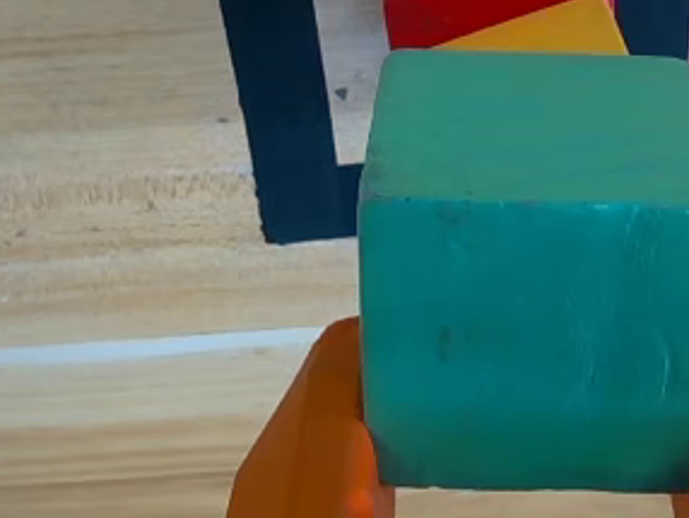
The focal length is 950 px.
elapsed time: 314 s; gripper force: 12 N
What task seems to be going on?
A gripper seems to be picking up and moving painted blocks on a wooden surface, perhaps to or from the dark outlined area.
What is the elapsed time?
The elapsed time is 314 s.
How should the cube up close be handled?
Keep a firm, even grip on its opposite sides and lower it gently before letting go.
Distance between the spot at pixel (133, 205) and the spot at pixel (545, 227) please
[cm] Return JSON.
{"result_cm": 15.9}
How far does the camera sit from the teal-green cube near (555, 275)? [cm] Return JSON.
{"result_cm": 9.9}
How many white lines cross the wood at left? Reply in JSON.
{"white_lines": 1}
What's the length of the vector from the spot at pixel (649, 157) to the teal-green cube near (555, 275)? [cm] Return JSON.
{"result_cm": 1.7}
